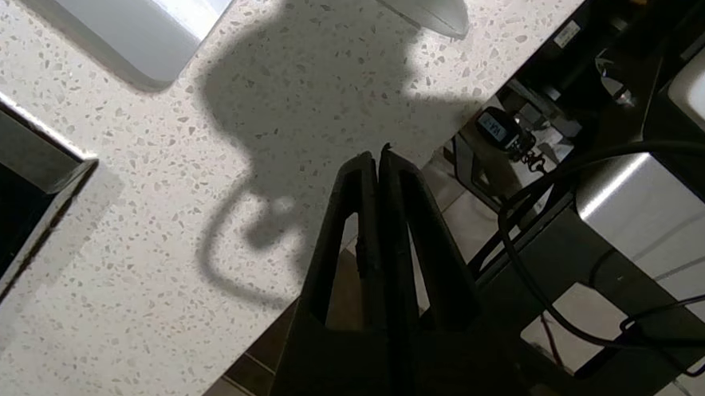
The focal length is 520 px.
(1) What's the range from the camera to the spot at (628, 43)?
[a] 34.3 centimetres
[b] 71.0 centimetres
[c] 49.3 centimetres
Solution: a
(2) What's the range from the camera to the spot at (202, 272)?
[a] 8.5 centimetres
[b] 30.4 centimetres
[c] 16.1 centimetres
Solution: b
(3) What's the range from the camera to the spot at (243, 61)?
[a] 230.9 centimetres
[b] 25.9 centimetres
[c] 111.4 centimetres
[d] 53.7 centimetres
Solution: b
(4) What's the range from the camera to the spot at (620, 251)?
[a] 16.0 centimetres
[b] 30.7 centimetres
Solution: b
